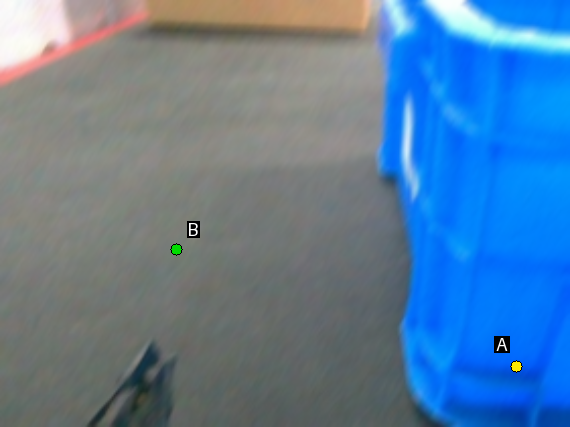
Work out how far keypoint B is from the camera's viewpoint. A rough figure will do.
It's about 0.37 m away.
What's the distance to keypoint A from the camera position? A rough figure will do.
It's about 0.21 m away.
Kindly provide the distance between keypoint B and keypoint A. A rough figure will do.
I get 0.24 m.
